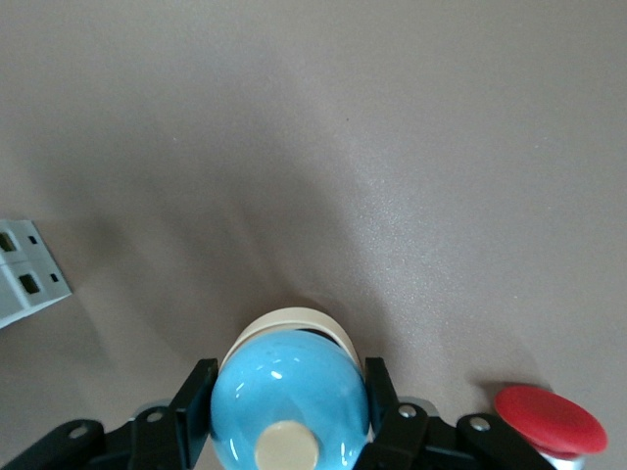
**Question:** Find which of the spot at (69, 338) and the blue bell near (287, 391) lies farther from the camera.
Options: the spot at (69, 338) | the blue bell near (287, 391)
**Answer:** the spot at (69, 338)

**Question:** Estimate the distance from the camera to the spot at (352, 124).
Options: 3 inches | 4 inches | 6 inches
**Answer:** 6 inches

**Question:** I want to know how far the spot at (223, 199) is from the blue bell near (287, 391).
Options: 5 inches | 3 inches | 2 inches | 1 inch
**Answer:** 3 inches

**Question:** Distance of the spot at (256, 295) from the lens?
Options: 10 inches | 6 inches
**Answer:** 6 inches

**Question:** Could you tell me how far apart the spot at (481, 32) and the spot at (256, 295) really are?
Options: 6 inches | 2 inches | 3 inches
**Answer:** 6 inches

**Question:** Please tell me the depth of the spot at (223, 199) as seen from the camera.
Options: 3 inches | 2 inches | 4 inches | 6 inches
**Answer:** 6 inches

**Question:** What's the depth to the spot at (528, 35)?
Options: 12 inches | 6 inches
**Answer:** 6 inches

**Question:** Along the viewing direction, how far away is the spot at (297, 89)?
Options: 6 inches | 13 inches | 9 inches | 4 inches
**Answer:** 6 inches

